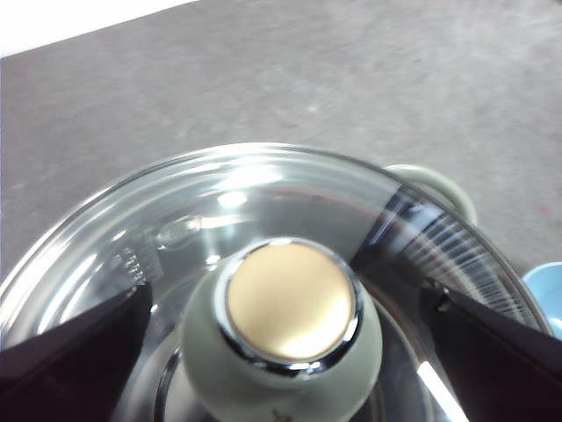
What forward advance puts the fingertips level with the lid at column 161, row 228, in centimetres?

8.3 cm.

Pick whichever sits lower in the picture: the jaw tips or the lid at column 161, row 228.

The jaw tips.

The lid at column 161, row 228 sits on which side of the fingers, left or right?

Left.

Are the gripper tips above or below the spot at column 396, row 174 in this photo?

Below.

